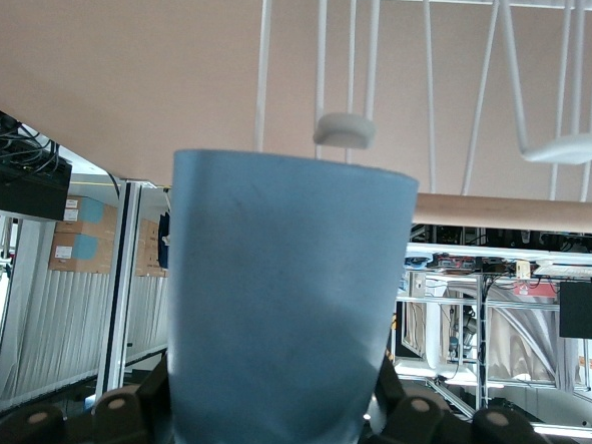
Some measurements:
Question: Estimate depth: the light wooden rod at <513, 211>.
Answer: 165 mm, roughly.

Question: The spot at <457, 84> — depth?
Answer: Roughly 391 mm.

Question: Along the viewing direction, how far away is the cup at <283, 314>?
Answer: Maybe 111 mm.

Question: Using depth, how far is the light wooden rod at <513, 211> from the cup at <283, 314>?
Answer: approx 116 mm

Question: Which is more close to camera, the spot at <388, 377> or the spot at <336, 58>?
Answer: The spot at <388, 377> is closest.

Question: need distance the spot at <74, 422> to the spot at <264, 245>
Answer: Estimated: 68 mm.

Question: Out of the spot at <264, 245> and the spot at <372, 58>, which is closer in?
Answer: The closer one is the spot at <264, 245>.

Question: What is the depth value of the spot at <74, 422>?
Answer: The camera is 101 mm from the spot at <74, 422>.

